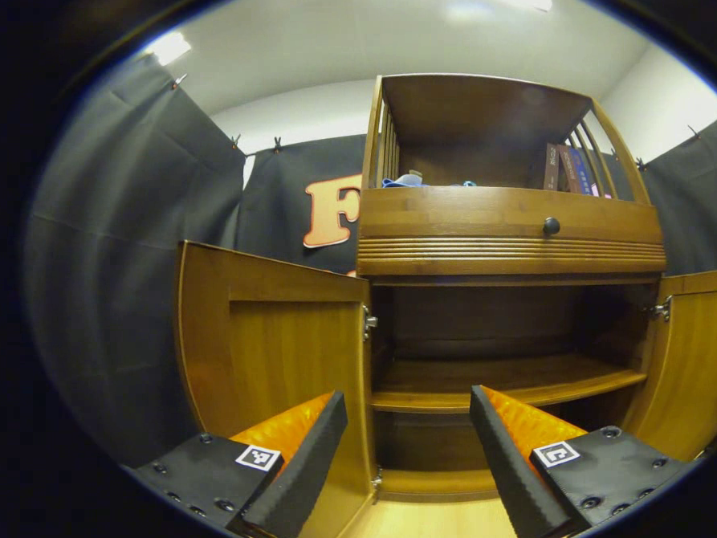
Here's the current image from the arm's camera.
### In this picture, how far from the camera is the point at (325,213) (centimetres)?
95.1 cm

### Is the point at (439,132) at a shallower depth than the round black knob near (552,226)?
No

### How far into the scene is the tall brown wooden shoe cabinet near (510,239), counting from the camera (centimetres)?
30.8 cm

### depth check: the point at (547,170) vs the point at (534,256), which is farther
The point at (547,170)

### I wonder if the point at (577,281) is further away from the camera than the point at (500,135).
No

